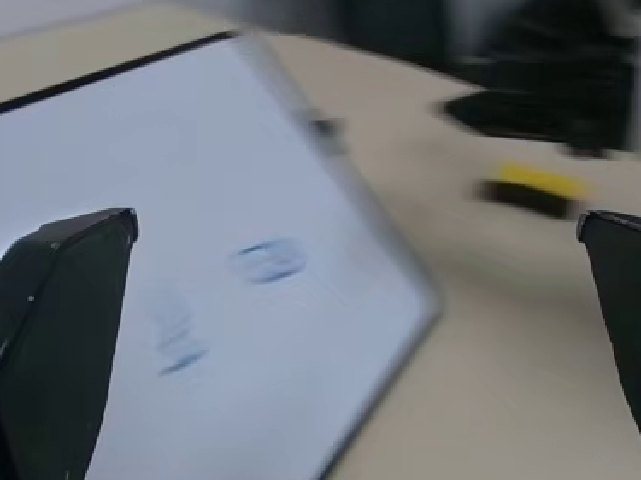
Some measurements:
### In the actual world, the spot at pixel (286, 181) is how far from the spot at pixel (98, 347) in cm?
approx. 26 centimetres

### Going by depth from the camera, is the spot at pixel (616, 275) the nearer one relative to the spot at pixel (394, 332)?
yes

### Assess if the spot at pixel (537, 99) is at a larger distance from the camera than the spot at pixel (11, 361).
yes

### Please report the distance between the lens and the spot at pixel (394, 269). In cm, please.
approx. 38 centimetres

